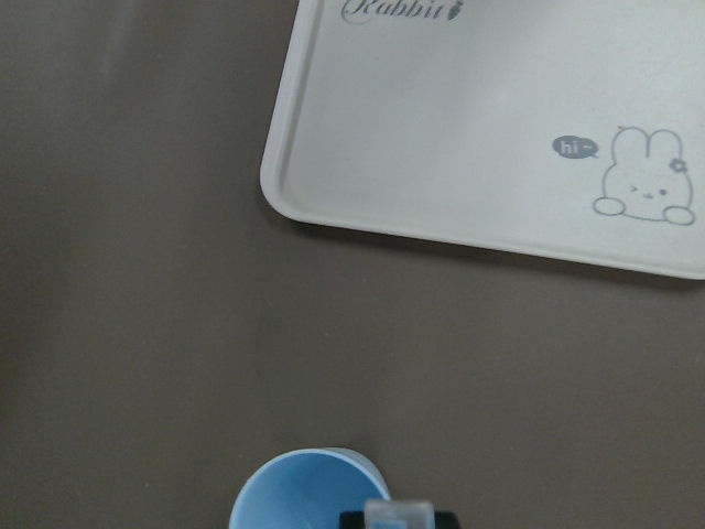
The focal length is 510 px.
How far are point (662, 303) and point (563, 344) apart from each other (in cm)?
6.4

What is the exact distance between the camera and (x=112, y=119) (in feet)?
1.25

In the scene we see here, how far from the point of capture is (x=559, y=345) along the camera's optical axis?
12.09 inches

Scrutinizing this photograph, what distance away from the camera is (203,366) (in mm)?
330

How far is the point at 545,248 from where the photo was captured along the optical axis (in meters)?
0.32

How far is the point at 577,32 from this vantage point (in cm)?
35.1

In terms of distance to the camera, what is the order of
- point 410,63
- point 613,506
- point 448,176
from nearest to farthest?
point 613,506, point 448,176, point 410,63

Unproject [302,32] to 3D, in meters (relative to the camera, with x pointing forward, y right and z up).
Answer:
(0.373, -0.038, 0.169)

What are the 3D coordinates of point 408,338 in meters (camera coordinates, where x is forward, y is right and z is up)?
(0.318, 0.034, -0.048)

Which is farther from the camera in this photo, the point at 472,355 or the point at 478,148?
the point at 478,148

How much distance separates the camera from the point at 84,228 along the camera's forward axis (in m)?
0.36

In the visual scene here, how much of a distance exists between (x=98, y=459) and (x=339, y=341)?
0.17 metres

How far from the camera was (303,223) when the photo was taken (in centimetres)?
34.4

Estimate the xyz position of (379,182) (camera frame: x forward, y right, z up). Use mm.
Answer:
(343, 17, 54)

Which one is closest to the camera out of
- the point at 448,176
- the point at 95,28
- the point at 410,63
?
the point at 448,176

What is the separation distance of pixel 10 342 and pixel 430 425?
0.947 ft

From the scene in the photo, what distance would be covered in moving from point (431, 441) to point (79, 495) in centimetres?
22.3

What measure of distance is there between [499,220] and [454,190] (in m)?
0.04

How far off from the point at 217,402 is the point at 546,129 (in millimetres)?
279

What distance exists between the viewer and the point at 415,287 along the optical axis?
325mm

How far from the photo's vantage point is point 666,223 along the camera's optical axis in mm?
315

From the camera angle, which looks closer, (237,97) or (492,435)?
(492,435)

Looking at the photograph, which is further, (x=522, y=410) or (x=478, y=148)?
(x=478, y=148)
